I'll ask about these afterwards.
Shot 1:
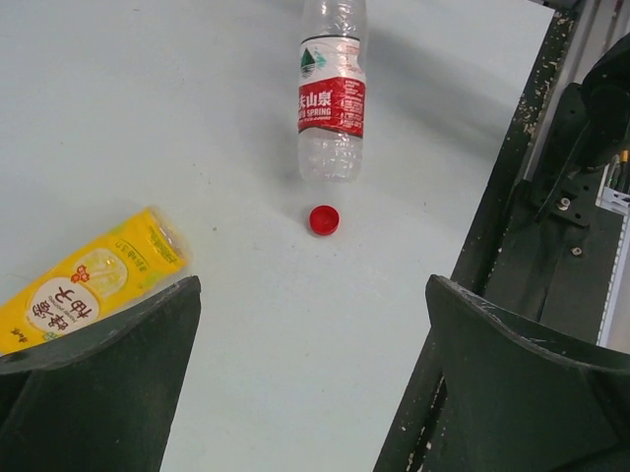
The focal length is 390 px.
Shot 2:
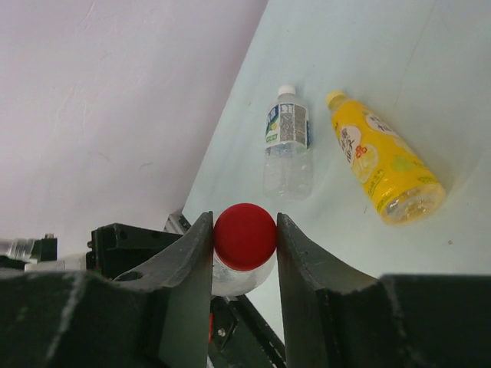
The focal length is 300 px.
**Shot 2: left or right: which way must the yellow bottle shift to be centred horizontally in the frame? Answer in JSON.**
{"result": "left"}

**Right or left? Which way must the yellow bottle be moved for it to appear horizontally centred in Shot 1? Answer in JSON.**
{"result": "right"}

